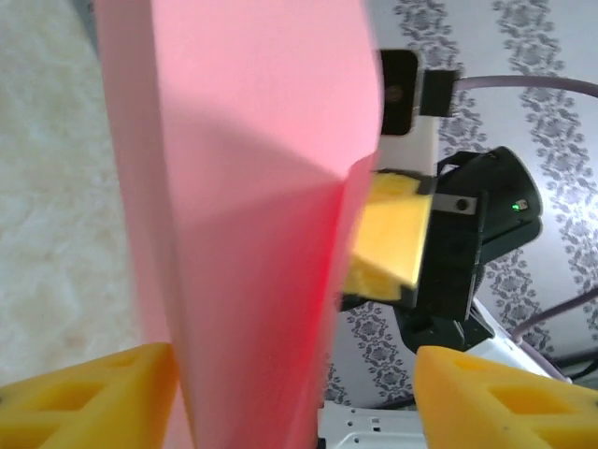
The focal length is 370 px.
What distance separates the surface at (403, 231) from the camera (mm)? 122
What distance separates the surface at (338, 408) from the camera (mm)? 407
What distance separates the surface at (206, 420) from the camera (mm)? 85
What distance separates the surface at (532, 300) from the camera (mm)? 648
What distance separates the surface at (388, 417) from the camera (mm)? 401
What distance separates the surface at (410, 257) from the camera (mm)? 124
